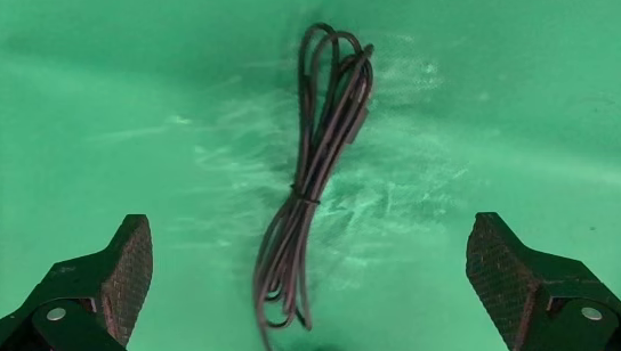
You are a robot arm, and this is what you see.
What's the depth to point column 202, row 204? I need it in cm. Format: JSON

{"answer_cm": 23}

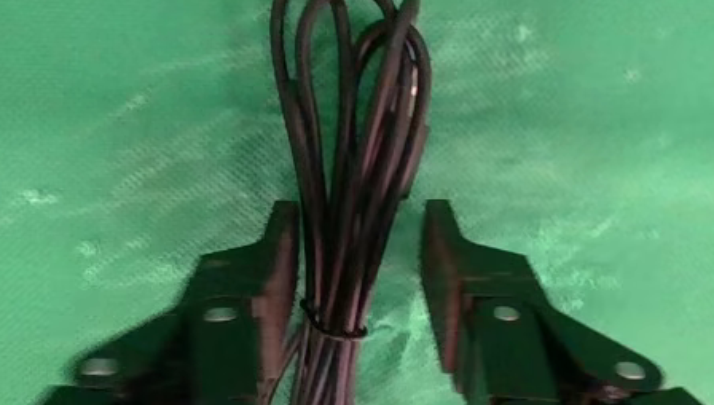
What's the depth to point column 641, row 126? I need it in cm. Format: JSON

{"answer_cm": 16}

